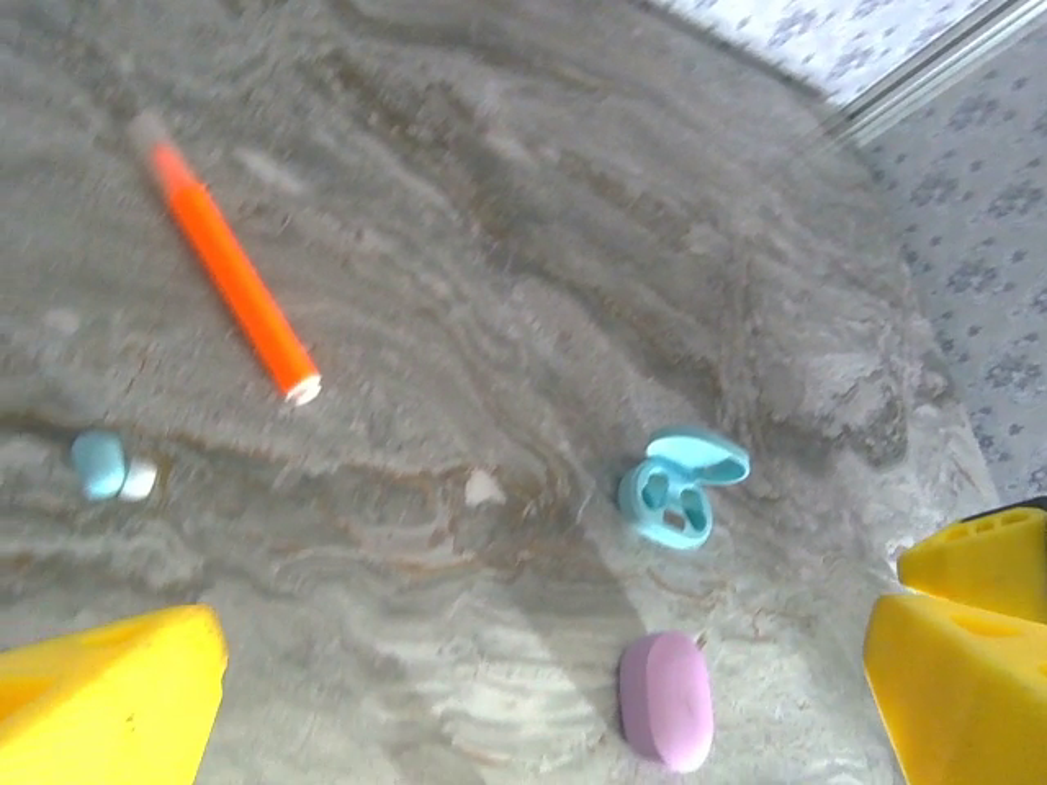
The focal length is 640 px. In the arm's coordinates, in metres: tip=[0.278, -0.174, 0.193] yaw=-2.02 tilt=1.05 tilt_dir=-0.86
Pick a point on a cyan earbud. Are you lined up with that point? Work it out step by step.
Cyan earbud: at (98, 463)
Spot straight below the gripper: (256, 683)
Error right in the image: about -0.065 m
Error up in the image: about 0.064 m
Image right, in the arm's axes = (cos(yaw), sin(yaw)) = (cos(-2.02), sin(-2.02)) = (-0.434, -0.901)
Image up, in the arm's axes = (-sin(yaw), cos(yaw)) = (0.901, -0.434)
Move = error right * image right + error up * image up = -0.065 * (-0.434, -0.901) + 0.064 * (0.901, -0.434) = (0.086, 0.031) m
New position = tip + move = (0.278, -0.174) + (0.086, 0.031) = (0.364, -0.143) m
Distance to move = sqrt(0.086^2 + 0.031^2) = 0.091 m
Lined up (within 0.02 m)? 0.091 >= 0.02, so no
